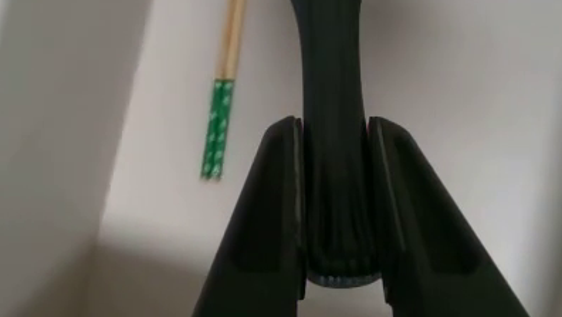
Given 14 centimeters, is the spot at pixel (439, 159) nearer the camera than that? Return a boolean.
false

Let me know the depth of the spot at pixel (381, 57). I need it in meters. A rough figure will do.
It's about 0.31 meters away.

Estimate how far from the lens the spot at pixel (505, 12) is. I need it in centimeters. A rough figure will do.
Close to 29 centimeters.

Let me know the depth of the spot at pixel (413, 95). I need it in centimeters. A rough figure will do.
31 centimeters.

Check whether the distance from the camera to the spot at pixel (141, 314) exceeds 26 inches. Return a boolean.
false

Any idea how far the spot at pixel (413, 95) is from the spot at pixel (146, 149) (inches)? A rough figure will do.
My estimate is 8 inches.

